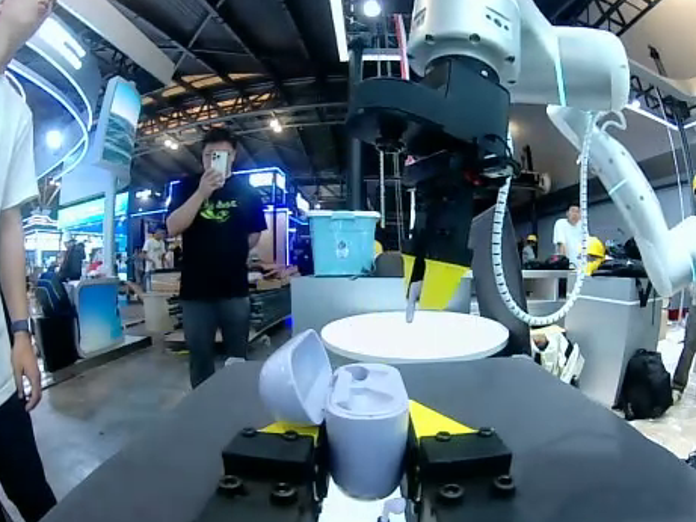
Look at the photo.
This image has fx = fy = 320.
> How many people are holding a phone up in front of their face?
Just one.
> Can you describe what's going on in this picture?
In a large, busy indoor hall that looks like an exhibition, a gripper with yellow fingertips holds an open earbud case over a dark table. A white robot arm with a black gripper reaches in above a round white surface. People stand around in the background among lit displays and equipment.
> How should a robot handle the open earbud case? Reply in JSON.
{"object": "open earbud case", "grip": "hold the lower body gently from both sides", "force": "light", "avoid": "pushing on the hinged lid", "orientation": "keep upright with the opening facing up"}
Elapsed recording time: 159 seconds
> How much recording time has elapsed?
The elapsed recording time is 159 seconds.
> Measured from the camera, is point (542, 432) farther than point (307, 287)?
no
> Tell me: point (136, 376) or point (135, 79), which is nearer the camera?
point (136, 376)
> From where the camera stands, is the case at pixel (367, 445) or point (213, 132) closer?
the case at pixel (367, 445)
